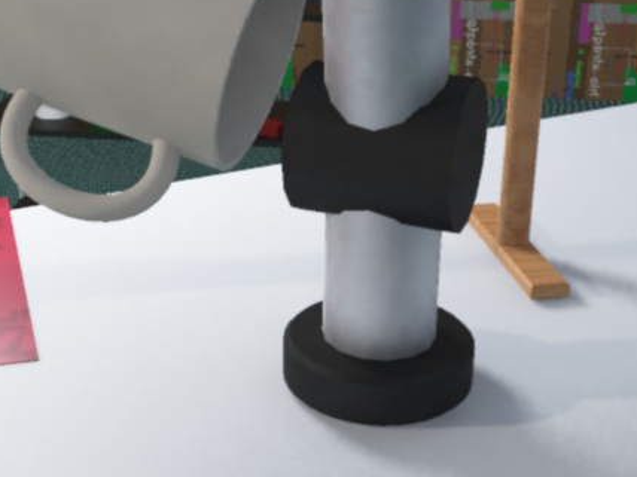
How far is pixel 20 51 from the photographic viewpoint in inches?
17.89

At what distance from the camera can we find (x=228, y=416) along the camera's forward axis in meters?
0.847

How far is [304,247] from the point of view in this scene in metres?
1.086

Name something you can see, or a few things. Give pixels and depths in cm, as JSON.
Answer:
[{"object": "mug", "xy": [130, 28], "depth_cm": 43.9}]

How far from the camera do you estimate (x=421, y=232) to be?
0.821m

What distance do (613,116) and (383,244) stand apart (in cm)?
64.6

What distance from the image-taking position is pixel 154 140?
467mm

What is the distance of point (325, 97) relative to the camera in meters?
0.796

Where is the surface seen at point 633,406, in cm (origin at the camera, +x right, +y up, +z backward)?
(20.0, -10.7, -87.4)

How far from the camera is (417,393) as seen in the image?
0.833 metres

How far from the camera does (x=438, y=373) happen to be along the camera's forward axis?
2.751 ft

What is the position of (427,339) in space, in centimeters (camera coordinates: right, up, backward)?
(6.9, -6.5, -86.1)
